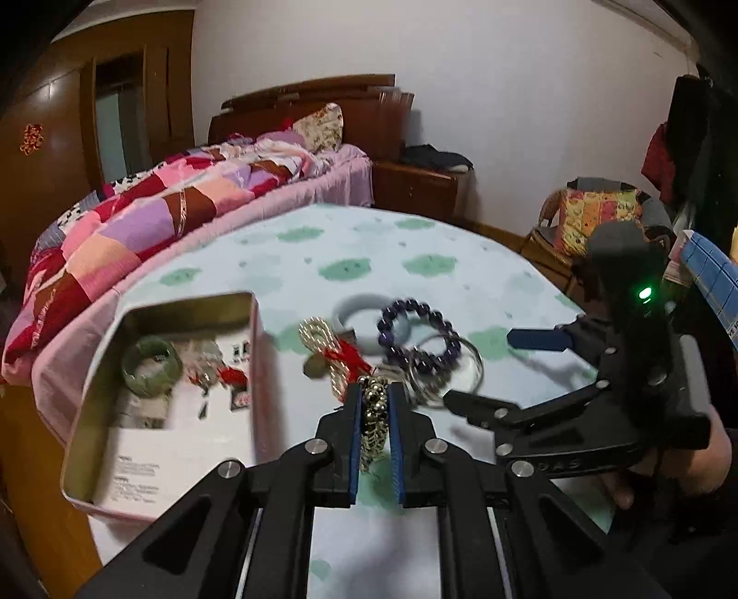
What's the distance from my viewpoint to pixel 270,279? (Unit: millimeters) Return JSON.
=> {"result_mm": 327}
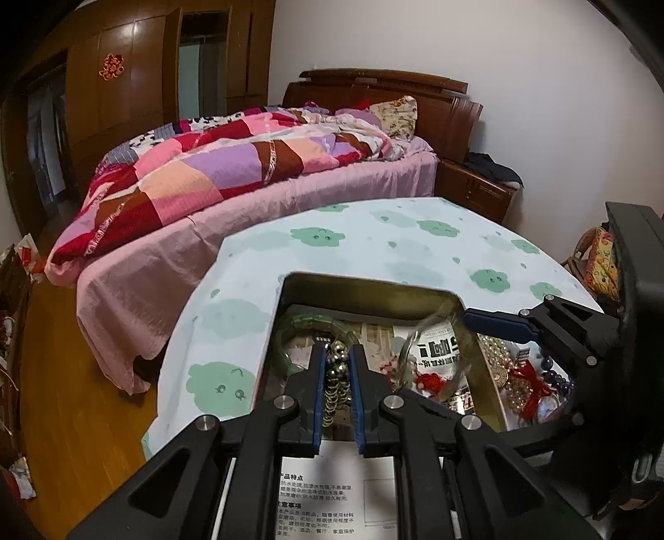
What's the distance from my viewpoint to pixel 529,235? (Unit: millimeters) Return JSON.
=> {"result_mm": 1464}
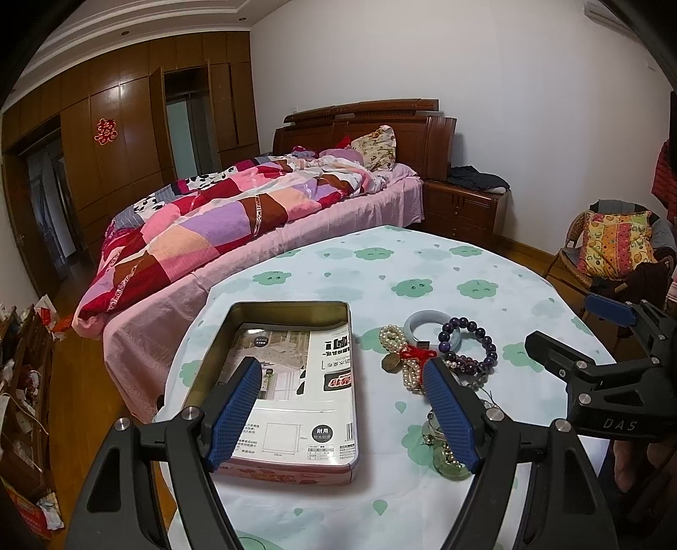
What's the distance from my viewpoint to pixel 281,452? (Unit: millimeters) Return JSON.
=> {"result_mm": 192}
